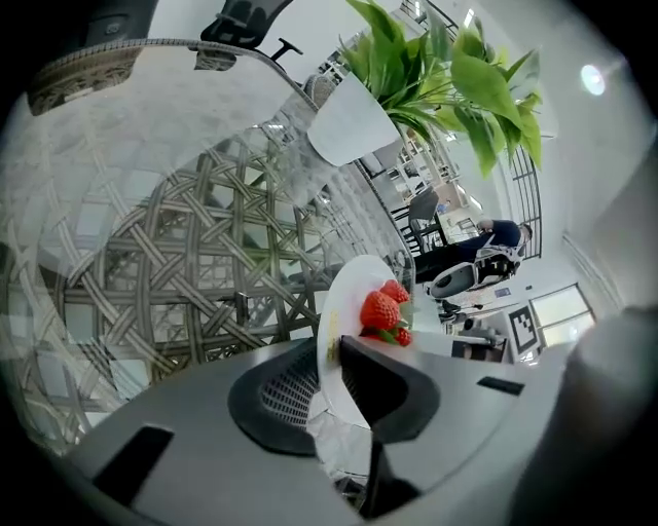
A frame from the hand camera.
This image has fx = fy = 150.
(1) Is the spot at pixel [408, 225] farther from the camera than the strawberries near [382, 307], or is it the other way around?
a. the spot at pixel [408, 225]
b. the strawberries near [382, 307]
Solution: a. the spot at pixel [408, 225]
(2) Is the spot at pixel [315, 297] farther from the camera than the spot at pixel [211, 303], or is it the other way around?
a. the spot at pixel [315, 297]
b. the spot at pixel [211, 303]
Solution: a. the spot at pixel [315, 297]
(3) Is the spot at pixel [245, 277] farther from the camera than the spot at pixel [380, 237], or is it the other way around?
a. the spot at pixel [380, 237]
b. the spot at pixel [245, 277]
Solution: a. the spot at pixel [380, 237]
